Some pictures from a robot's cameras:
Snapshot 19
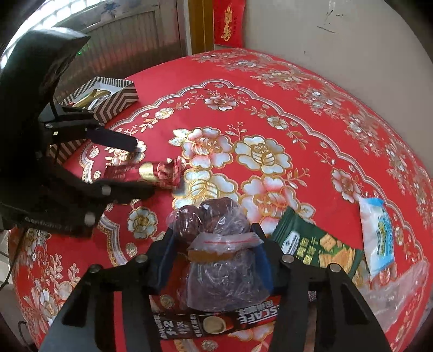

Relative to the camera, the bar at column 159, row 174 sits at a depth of 145 millimetres.
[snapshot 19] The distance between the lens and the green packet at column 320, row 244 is 105 millimetres.
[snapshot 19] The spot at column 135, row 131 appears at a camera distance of 194 millimetres.
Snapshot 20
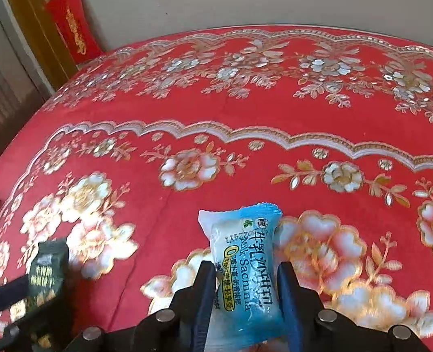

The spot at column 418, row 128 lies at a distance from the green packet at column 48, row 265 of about 327 millimetres.
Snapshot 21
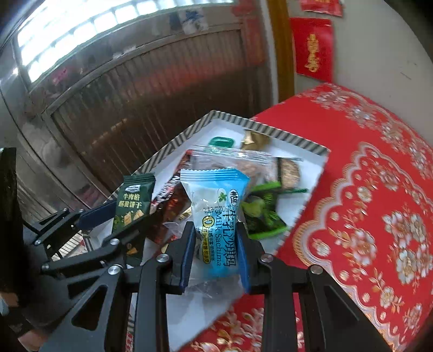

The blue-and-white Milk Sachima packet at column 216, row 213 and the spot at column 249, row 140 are 158 millimetres apart.
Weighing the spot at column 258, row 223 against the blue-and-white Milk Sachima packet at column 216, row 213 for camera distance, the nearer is the blue-and-white Milk Sachima packet at column 216, row 213.
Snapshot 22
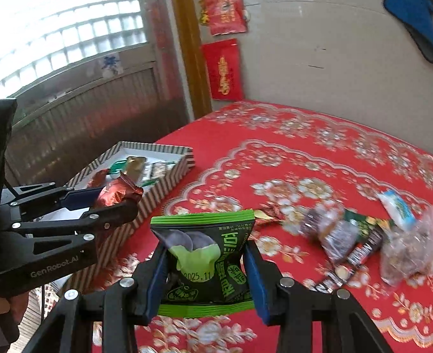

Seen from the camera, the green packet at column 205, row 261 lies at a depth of 91 millimetres.
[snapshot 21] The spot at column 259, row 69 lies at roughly 502 millimetres from the camera.
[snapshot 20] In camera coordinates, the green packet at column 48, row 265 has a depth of 148 millimetres.
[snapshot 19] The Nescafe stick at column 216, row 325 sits 80 millimetres from the camera.
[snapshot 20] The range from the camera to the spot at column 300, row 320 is 67 millimetres.
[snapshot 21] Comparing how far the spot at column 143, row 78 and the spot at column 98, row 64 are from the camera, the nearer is the spot at column 98, row 64.
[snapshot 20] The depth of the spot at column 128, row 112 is 292 millimetres.
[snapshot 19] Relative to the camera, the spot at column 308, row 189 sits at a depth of 145 millimetres.
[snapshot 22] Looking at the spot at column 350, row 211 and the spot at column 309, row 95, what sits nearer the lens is the spot at column 350, row 211.
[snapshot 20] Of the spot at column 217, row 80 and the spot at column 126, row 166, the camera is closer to the spot at column 126, row 166.
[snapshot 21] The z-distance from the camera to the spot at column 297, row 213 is 181 millimetres.
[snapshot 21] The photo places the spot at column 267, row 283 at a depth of 62 millimetres.
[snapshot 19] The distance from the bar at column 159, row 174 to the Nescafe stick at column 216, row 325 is 131 millimetres.
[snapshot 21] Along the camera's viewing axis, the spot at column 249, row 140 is 234 millimetres out.
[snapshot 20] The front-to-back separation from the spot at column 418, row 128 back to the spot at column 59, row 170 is 93 millimetres.
